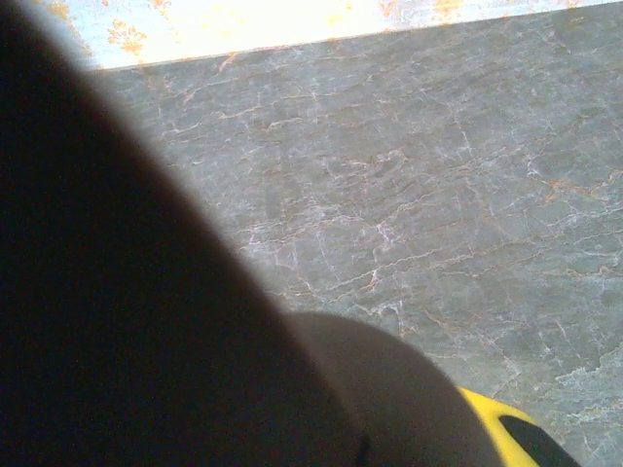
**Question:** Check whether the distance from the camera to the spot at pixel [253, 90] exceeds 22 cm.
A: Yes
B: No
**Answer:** A: Yes

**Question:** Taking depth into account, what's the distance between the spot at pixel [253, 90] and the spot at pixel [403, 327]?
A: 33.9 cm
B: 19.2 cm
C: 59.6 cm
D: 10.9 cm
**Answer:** A: 33.9 cm

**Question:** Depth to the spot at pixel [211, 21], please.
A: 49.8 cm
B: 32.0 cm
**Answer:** A: 49.8 cm

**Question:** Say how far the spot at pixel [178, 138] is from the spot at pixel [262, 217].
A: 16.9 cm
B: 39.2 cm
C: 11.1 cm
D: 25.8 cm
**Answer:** A: 16.9 cm

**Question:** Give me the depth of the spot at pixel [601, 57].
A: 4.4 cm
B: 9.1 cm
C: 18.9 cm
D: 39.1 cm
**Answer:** D: 39.1 cm

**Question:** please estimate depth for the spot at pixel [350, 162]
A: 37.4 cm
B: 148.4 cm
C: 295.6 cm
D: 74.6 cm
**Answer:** A: 37.4 cm

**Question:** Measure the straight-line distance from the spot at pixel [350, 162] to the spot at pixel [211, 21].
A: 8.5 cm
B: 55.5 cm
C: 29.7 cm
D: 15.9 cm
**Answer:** C: 29.7 cm

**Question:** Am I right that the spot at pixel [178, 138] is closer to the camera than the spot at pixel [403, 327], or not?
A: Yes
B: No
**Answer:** B: No

